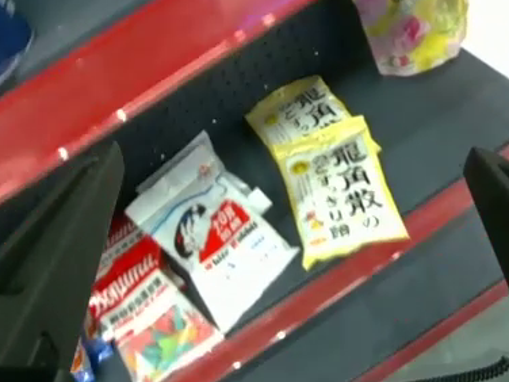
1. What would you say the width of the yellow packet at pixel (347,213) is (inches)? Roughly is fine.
approx. 5 inches
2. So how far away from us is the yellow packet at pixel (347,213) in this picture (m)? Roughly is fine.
approx. 0.56 meters
